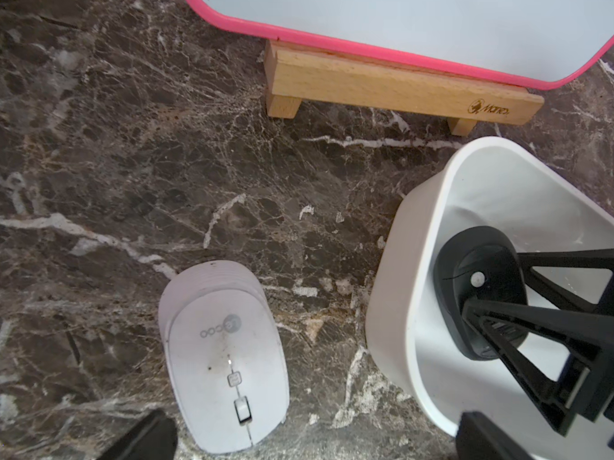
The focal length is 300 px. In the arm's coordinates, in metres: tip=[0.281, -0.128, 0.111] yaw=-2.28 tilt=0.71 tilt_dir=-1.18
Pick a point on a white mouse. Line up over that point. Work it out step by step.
White mouse: at (225, 361)
Spot straight below the gripper: (266, 376)
Error right in the image ≈ -0.022 m
Error up in the image ≈ 0.009 m
Image right, in the arm's axes = (cos(yaw), sin(yaw)) = (cos(-2.28), sin(-2.28)) = (-0.651, -0.759)
Image up, in the arm's axes = (-sin(yaw), cos(yaw)) = (0.759, -0.651)
Move = error right × image right + error up × image up = -0.022 × (-0.651, -0.759) + 0.009 × (0.759, -0.651) = (0.021, 0.011) m
Goal = tip + move = (0.281, -0.128) + (0.021, 0.011) = (0.302, -0.117) m
Distance to move = √(0.021² + 0.011²) = 0.024 m
Already lined up (within 0.02 m)? 0.024 ≥ 0.02, so no
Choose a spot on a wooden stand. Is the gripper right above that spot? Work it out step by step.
Wooden stand: at (397, 88)
Spot straight below the gripper: (266, 376)
Error right in the image ≈ 0.062 m
Error up in the image ≈ 0.148 m
Image right, in the arm's axes = (cos(yaw), sin(yaw)) = (cos(-2.28), sin(-2.28)) = (-0.651, -0.759)
Image up, in the arm's axes = (-sin(yaw), cos(yaw)) = (0.759, -0.651)
Move = error right × image right + error up × image up = 0.062 × (-0.651, -0.759) + 0.148 × (0.759, -0.651) = (0.072, -0.143) m
Goal = tip + move = (0.281, -0.128) + (0.072, -0.143) = (0.353, -0.271) m
Distance to move = √(0.072² + (-0.143)²) = 0.160 m
Lined up (within 0.02 m)? 0.160 ≥ 0.02, so no
